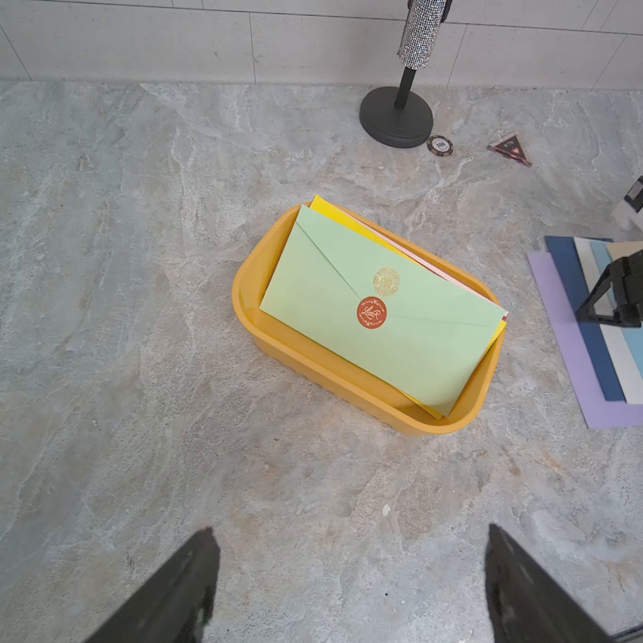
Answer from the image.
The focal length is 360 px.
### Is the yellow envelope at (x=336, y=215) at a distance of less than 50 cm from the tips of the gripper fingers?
Yes.

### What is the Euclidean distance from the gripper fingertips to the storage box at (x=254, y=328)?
I'd put it at 23.5 cm.

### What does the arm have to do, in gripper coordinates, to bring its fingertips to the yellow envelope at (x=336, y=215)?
Measured from the fingertips in the tool frame, the yellow envelope at (x=336, y=215) lies 1.7 cm to the left, 2.7 cm up and 29.5 cm forward.

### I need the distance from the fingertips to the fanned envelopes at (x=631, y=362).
44.9 cm from the fingertips.

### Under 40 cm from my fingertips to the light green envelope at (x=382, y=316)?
Yes.

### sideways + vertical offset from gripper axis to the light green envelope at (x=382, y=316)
Shift 2.7 cm to the right and 5.4 cm down.

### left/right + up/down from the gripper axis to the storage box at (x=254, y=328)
The sideways and vertical offset from the gripper's axis to the storage box at (x=254, y=328) is 8.5 cm to the left and 4.7 cm down.

